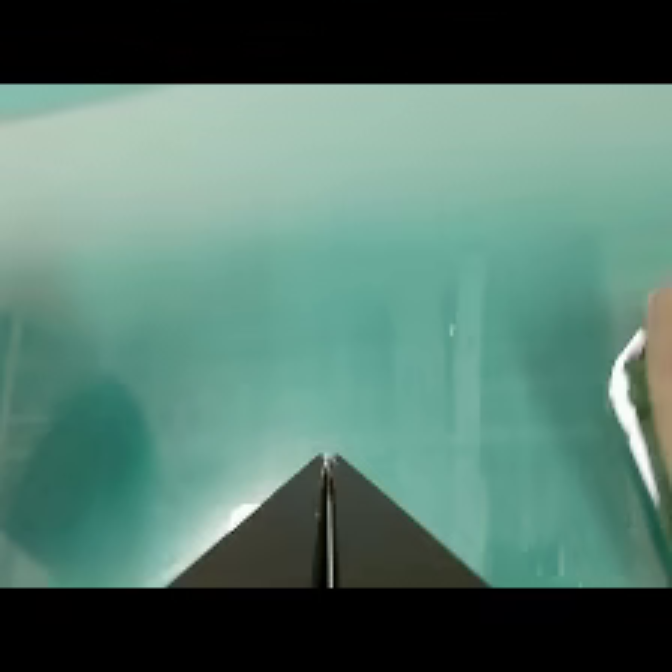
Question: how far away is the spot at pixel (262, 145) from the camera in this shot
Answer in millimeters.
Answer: Somewhere near 602 mm.

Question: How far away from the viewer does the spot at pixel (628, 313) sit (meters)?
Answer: It's 0.482 m away.

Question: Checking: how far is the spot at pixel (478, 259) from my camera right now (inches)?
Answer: I'd say 20.6 in.

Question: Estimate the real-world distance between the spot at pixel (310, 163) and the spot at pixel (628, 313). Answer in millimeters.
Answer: About 278 mm.

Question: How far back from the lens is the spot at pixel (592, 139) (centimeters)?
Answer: 51.7 cm or so.

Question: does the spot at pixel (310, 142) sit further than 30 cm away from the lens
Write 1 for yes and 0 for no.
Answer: 1

